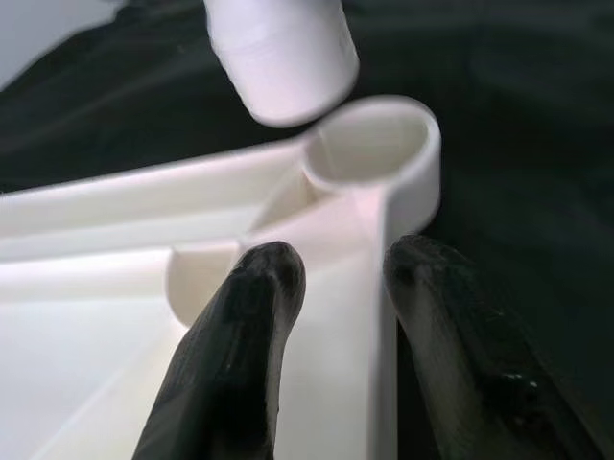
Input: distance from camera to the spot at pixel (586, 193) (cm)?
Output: roughly 14.7cm
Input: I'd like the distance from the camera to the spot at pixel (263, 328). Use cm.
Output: roughly 6.5cm
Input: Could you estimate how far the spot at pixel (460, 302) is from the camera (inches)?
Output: roughly 2.6in
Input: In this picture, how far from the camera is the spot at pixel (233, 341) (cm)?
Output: roughly 6.1cm
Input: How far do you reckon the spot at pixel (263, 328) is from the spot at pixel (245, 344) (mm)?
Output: roughly 5mm
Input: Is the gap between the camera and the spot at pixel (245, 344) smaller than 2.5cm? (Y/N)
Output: N
